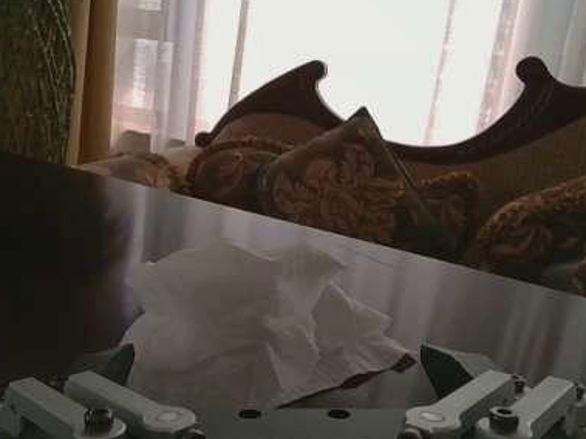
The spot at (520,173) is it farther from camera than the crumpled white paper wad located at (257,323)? yep
